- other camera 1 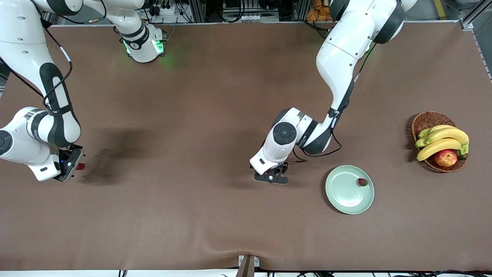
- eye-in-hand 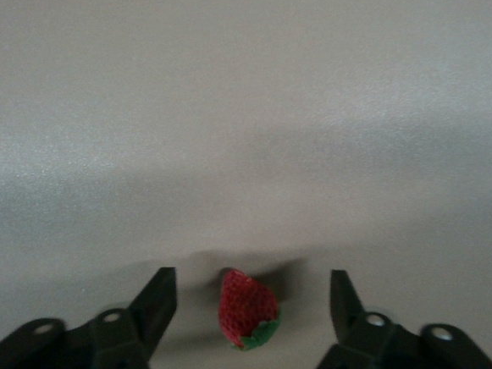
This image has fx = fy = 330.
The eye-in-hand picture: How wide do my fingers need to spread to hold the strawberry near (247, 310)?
1.1 in
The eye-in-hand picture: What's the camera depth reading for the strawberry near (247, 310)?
5.8 in
